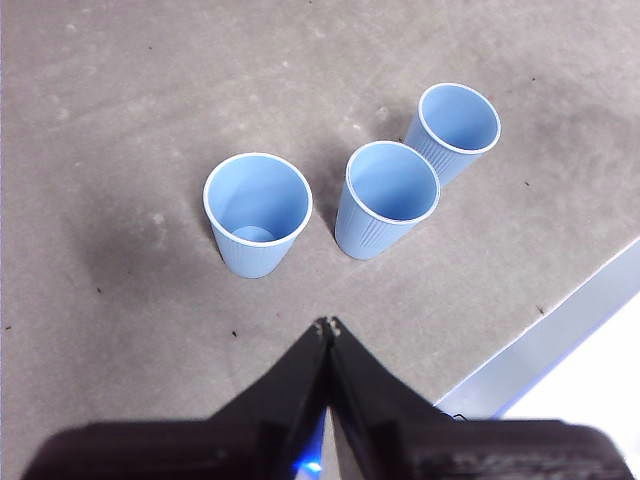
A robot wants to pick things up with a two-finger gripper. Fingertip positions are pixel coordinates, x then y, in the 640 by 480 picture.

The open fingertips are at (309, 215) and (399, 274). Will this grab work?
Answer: No

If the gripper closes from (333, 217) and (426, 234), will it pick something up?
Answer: Yes

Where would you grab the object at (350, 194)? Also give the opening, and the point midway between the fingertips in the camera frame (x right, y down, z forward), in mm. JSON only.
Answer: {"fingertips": [[341, 166], [430, 219]], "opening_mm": 90, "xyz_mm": [50, -41, 394]}

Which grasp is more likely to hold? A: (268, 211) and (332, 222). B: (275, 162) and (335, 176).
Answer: A

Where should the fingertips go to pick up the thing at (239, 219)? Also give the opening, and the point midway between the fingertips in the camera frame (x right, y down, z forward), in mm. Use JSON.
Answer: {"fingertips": [[199, 231], [310, 237]], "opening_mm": 90, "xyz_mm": [-58, -5, 371]}

